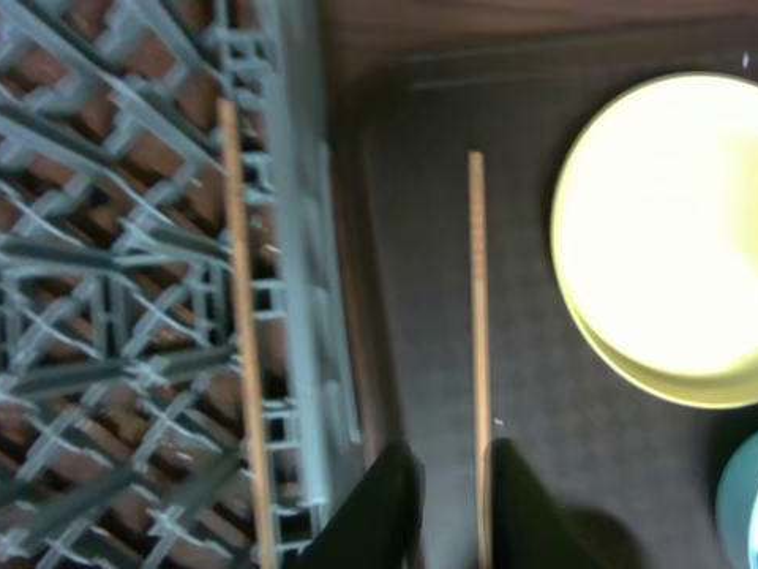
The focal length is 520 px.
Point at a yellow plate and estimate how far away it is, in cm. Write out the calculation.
Location: (711, 250)
Opposite edges: (708, 75), (708, 406)
Size in pixels = 406 - 75 = 331 px
Real size ~ 18.6 cm
Distance from the camera = focal length * real size / size in pixels = 520 * 18.6 / 331 = 29.2 cm
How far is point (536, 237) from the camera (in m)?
0.291
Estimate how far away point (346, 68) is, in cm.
28.7
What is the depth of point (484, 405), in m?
0.283
